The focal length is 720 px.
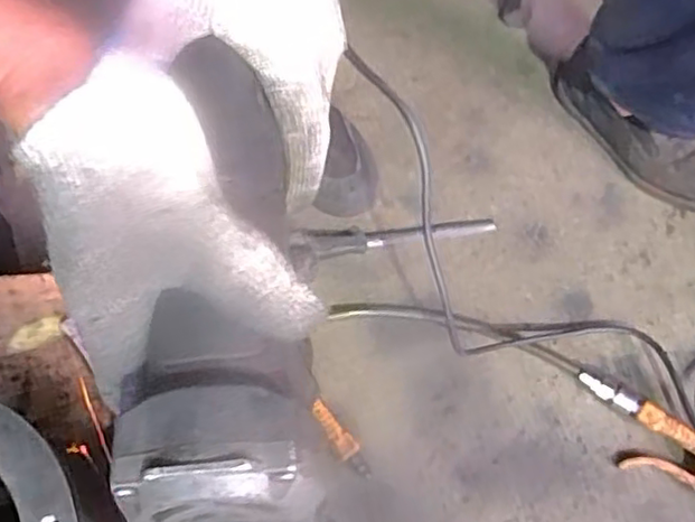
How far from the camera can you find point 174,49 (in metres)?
0.31

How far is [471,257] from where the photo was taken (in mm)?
820

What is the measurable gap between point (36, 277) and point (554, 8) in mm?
744

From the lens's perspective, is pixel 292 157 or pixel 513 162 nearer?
pixel 292 157

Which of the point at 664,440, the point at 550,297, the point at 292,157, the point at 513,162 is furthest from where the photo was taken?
the point at 513,162

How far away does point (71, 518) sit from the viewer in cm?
29.4

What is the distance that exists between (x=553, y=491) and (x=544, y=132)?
43.4 centimetres

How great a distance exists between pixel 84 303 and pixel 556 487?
22.50 inches

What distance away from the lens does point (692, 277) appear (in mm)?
802

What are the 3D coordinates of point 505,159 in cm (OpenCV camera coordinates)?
(19.0, -12.1, 87.5)

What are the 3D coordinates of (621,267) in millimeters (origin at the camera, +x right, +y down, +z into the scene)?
(307, 7, 808)

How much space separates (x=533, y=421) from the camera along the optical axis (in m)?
0.72

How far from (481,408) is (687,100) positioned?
1.238 feet

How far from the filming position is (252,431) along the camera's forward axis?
8.95 inches

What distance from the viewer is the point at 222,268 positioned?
0.24 meters

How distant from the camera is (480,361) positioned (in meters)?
0.75

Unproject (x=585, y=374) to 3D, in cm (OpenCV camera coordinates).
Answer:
(24.2, 11.5, 72.4)

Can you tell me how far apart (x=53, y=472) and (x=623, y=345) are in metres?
0.62

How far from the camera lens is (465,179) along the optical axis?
87.3cm

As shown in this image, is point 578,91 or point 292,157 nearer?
point 292,157

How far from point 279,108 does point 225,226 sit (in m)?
0.09

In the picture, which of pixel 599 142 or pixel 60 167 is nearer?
pixel 60 167

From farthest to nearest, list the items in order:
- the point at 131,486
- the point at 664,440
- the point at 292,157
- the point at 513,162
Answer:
1. the point at 513,162
2. the point at 664,440
3. the point at 292,157
4. the point at 131,486
